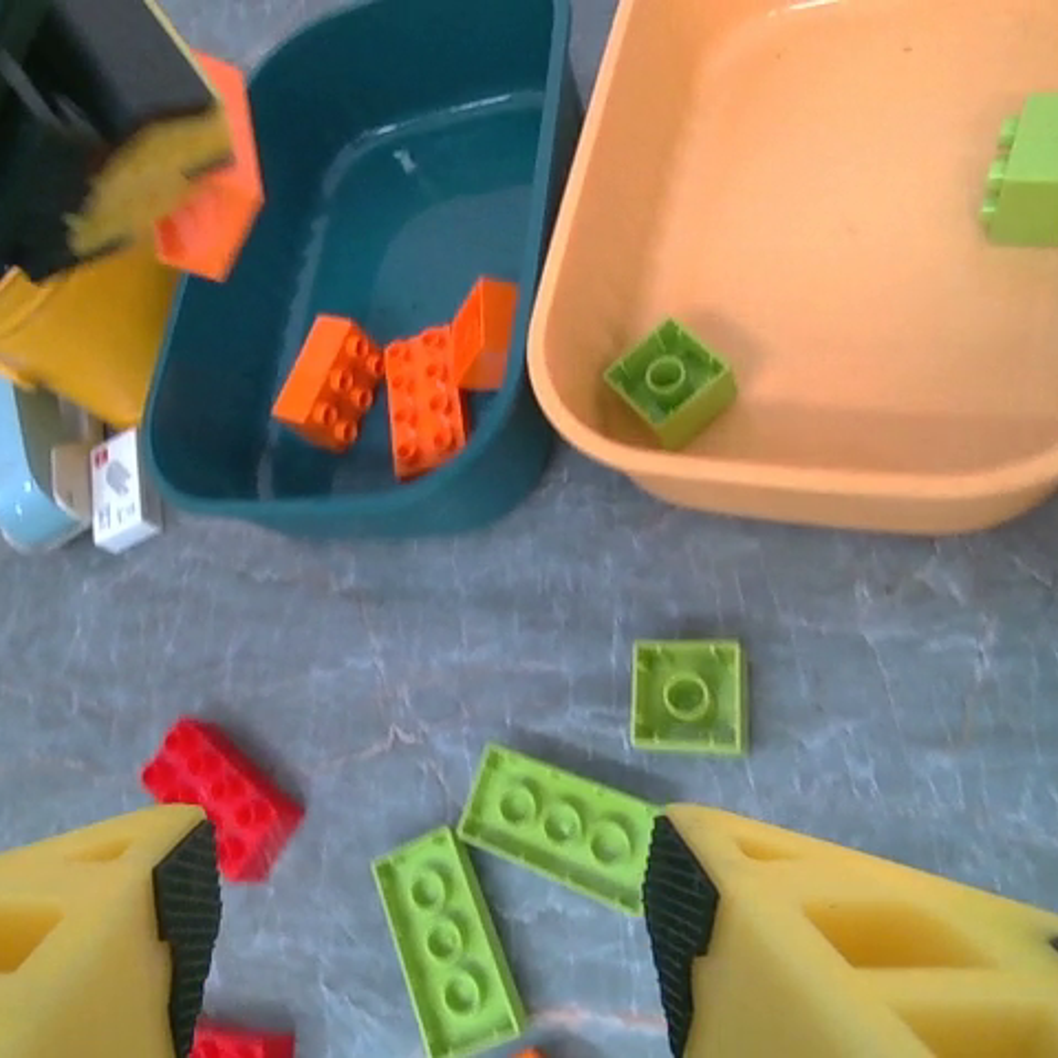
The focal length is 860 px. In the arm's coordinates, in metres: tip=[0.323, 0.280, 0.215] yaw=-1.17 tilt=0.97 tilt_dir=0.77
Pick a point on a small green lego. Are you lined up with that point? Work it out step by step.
Small green lego: pixel (470, 1012)
Where the gripper would land if lowered straight down: (742, 885)
Offset right in the picture ≈ -0.083 m
Offset up in the picture ≈ -0.035 m
Picture right, in the arm's axes = (cos(yaw), sin(yaw)) = (cos(-1.17), sin(-1.17)) = (0.390, -0.921)
Picture up, in the arm's axes = (-sin(yaw), cos(yaw)) = (0.921, 0.390)
Move = offset right × picture right + offset up × picture up = -0.083 × (0.390, -0.921) + (-0.035) × (0.921, 0.390) = (-0.065, 0.063) m
New position = tip + move = (0.323, 0.280) + (-0.065, 0.063) = (0.258, 0.343) m
Distance to move = √((-0.065)² + 0.063²) = 0.091 m
Lined up (within 0.02 m)? 0.091 ≥ 0.02, so no
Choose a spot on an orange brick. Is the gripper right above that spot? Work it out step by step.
Orange brick: pixel (426, 428)
Where the gripper would land if lowered straight down: (742, 885)
Offset right in the picture ≈ -0.096 m
Offset up in the picture ≈ 0.171 m
Picture right, in the arm's axes = (cos(yaw), sin(yaw)) = (cos(-1.17), sin(-1.17)) = (0.390, -0.921)
Picture up, in the arm's axes = (-sin(yaw), cos(yaw)) = (0.921, 0.390)
Move = offset right × picture right + offset up × picture up = -0.096 × (0.390, -0.921) + 0.171 × (0.921, 0.390) = (0.120, 0.155) m
New position = tip + move = (0.323, 0.280) + (0.120, 0.155) = (0.443, 0.435) m
Distance to move = √(0.120² + 0.155²) = 0.196 m
Lined up (within 0.02 m)? 0.196 ≥ 0.02, so no
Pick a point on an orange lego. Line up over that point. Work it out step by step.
Orange lego: pixel (327, 395)
Where the gripper would land if lowered straight down: (742, 885)
Offset right in the picture ≈ -0.132 m
Offset up in the picture ≈ 0.187 m
Picture right, in the arm's axes = (cos(yaw), sin(yaw)) = (cos(-1.17), sin(-1.17)) = (0.390, -0.921)
Picture up, in the arm's axes = (-sin(yaw), cos(yaw)) = (0.921, 0.390)
Move = offset right × picture right + offset up × picture up = -0.132 × (0.390, -0.921) + 0.187 × (0.921, 0.390) = (0.121, 0.195) m
New position = tip + move = (0.323, 0.280) + (0.121, 0.195) = (0.444, 0.475) m
Distance to move = √(0.121² + 0.195²) = 0.229 m
Lined up to begin with (within 0.02 m)? 0.229 ≥ 0.02, so no
